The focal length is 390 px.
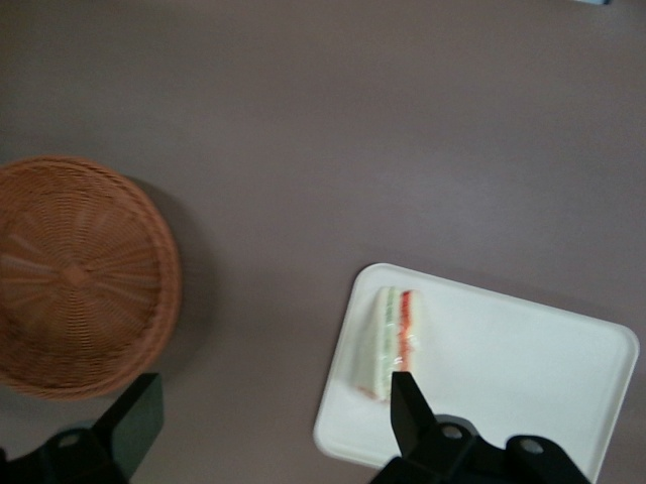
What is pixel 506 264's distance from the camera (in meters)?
0.504

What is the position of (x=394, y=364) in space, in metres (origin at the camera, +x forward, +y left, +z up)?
(0.508, -0.089, -0.153)

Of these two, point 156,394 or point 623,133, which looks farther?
point 623,133

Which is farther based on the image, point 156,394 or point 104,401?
point 104,401

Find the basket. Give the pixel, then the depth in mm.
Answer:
(82, 272), 500 mm

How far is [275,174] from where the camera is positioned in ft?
1.646

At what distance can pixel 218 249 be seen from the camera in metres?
0.508

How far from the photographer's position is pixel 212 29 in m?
0.492

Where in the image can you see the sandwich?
(390,342)

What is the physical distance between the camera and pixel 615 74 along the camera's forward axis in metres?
0.488

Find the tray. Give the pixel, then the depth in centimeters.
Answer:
(526, 368), 50.9 centimeters

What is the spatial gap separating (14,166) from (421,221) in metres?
0.487

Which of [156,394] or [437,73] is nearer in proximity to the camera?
[156,394]

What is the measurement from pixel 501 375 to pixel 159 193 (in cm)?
50.4

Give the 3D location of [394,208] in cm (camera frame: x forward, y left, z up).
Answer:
(50.2, -8.7, 5.0)

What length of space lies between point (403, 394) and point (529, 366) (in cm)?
46.5

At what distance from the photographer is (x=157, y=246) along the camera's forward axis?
45.2cm

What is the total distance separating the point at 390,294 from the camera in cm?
50.5

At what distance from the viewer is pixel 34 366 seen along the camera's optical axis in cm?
48.8

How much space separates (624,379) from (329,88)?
21.14 inches
